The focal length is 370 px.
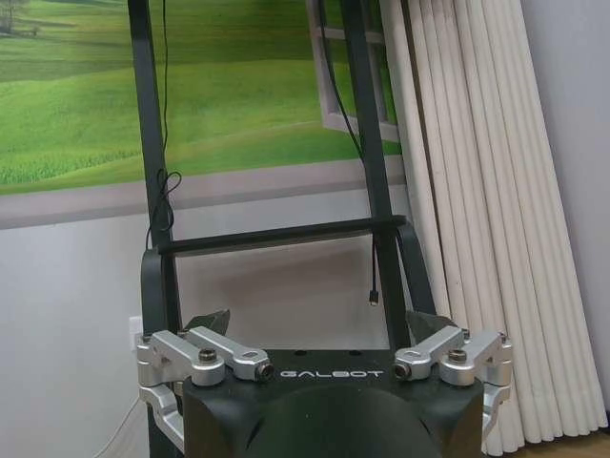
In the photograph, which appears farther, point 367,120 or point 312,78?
point 312,78

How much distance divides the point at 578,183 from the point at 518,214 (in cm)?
16.0

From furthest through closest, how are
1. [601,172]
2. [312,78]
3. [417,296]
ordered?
1. [312,78]
2. [601,172]
3. [417,296]

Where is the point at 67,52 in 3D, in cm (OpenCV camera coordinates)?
(-59.7, -45.7, 94.6)

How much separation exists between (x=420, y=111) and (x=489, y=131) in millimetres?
176

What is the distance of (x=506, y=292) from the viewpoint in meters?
0.89

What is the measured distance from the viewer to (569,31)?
34.34 inches

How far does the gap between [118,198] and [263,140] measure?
0.40 meters

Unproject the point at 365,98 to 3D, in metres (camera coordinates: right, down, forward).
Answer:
(0.160, -0.326, 0.913)

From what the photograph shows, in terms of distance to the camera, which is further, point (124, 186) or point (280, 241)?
point (124, 186)

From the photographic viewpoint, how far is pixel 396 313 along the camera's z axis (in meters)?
0.89

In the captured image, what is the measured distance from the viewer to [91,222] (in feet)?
3.03

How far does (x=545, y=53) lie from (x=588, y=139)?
0.834ft

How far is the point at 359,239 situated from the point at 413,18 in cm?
57.1

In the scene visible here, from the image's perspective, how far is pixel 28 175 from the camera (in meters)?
0.91

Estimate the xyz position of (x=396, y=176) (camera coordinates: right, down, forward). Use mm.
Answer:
(263, -152, 1024)

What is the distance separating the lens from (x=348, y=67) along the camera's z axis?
3.385ft

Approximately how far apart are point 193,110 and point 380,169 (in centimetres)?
51.0

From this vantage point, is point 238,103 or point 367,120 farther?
point 238,103

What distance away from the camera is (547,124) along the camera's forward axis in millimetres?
959

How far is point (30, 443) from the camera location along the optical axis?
2.865ft

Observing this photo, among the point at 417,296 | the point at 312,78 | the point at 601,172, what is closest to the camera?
the point at 417,296

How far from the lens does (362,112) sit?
914mm
